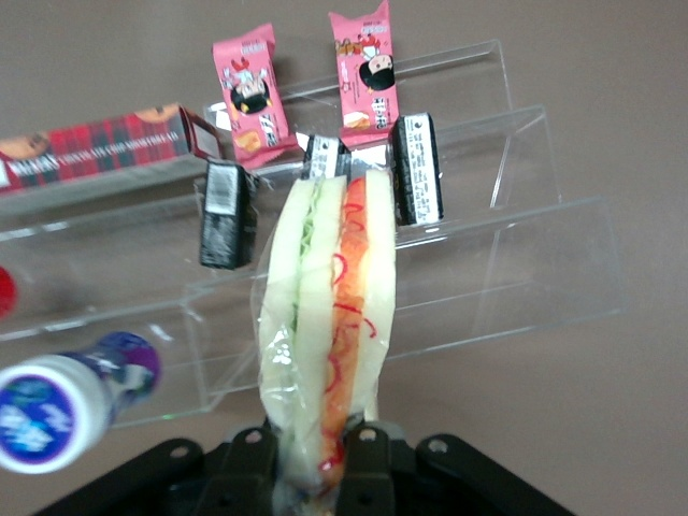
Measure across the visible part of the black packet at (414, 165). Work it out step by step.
Actual size: about 7.2 cm
Edge pixels: (410, 115), (420, 223)
Size in the image = sqrt((420 - 410)^2 + (223 - 115)^2) = 108 px
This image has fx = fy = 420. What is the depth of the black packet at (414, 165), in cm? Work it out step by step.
Depth = focal length * actual size / size in the image = 420 * 7.2 / 108 = 28.0 cm
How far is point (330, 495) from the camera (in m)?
0.115
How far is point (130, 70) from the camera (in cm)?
42.3
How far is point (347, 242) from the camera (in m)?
0.162
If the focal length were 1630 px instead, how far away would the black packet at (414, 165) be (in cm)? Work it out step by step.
Depth = focal length * actual size / size in the image = 1630 * 7.2 / 108 = 108.7 cm
